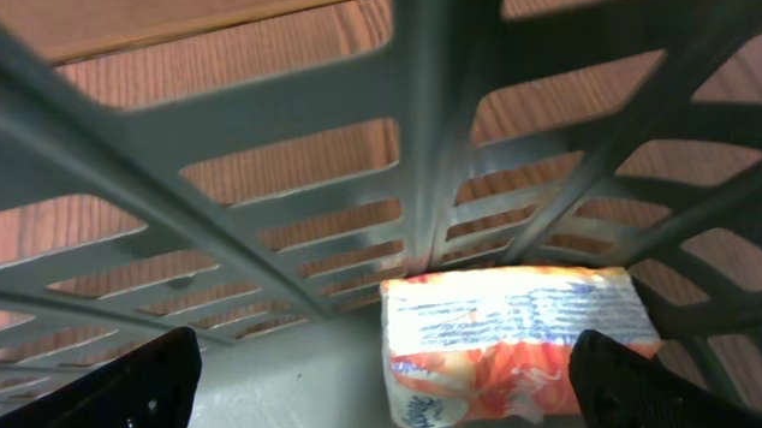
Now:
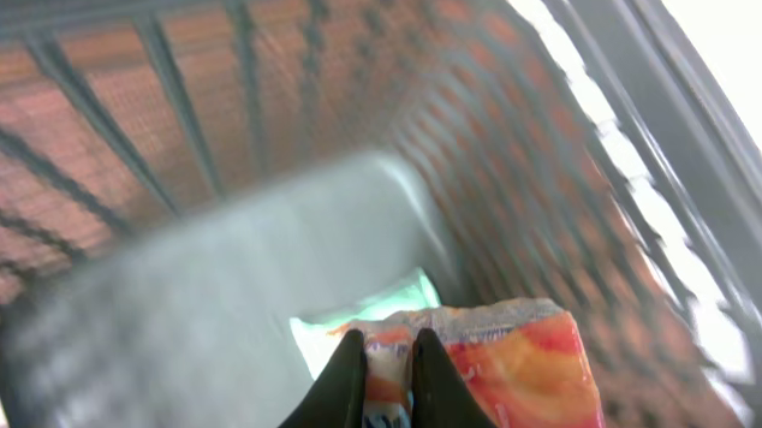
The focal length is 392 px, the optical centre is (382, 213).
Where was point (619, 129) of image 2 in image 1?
out of view
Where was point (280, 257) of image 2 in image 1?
out of view
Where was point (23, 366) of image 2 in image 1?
out of view
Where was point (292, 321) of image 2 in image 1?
out of view
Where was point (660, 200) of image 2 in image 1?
out of view
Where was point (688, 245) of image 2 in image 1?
out of view
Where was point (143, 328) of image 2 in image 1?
out of view
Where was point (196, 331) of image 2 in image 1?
out of view
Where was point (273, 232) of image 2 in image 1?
out of view
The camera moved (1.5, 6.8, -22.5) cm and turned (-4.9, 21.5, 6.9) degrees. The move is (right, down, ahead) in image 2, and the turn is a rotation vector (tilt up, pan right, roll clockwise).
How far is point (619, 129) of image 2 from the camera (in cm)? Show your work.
Match in image 1: out of view, so can't triangulate
Depth ≈ 20.7 cm
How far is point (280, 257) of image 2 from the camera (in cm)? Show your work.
Match in image 1: out of view, so can't triangulate
Depth ≈ 34.7 cm
